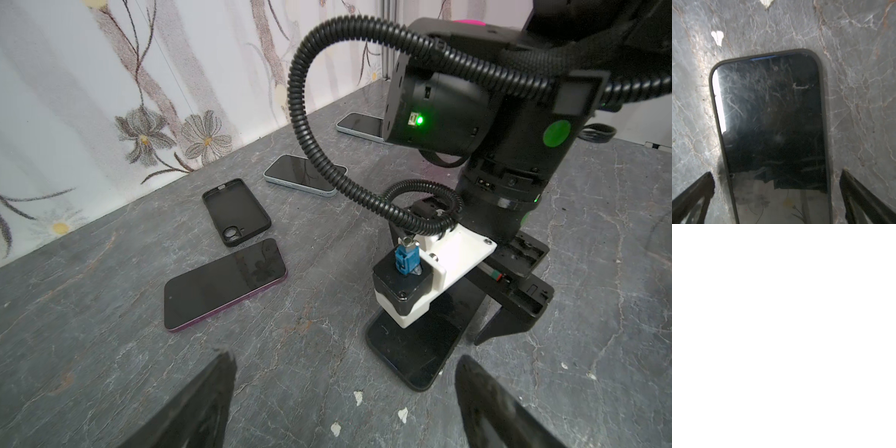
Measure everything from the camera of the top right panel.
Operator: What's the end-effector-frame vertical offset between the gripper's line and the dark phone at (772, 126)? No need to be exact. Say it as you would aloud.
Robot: Four centimetres up.
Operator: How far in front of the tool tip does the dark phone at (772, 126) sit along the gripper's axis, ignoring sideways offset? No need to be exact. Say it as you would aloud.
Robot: One centimetre.
